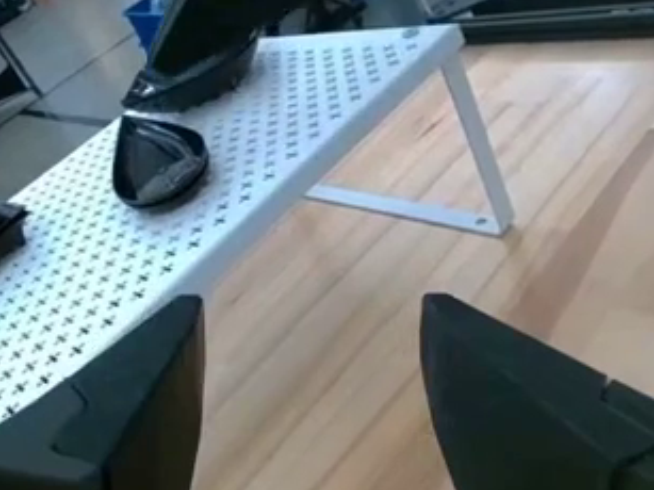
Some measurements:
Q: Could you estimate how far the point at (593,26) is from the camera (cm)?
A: 57.7
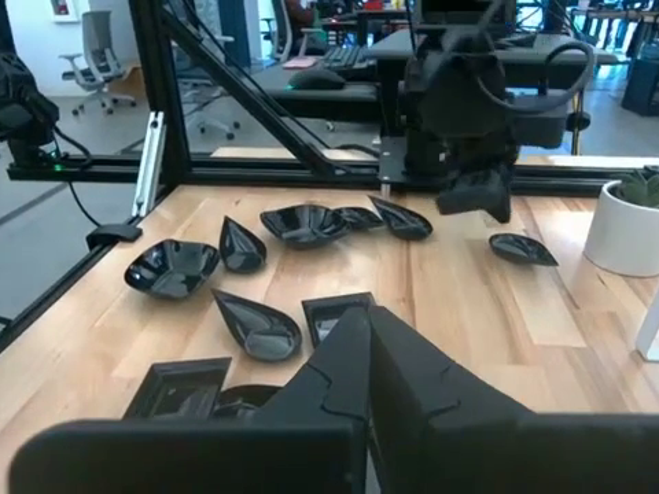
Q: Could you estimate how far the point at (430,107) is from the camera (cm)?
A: 34.2
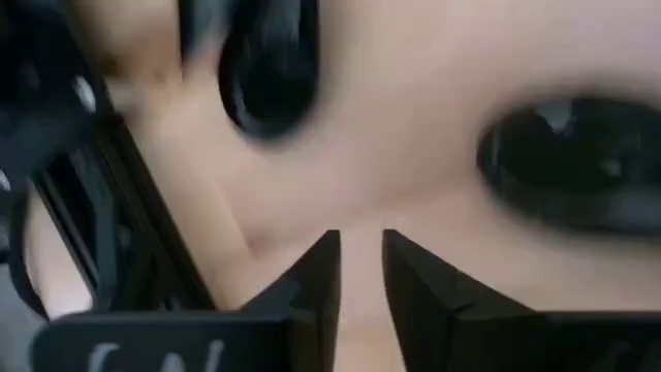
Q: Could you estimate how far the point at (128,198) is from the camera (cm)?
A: 18.1
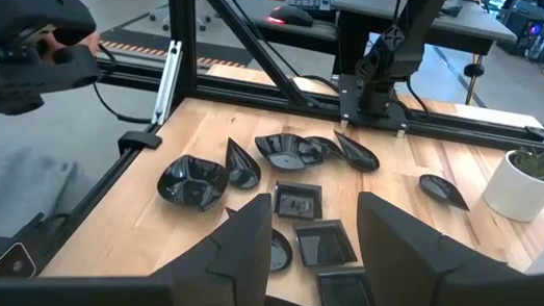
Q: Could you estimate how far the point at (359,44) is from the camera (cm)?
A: 88.0
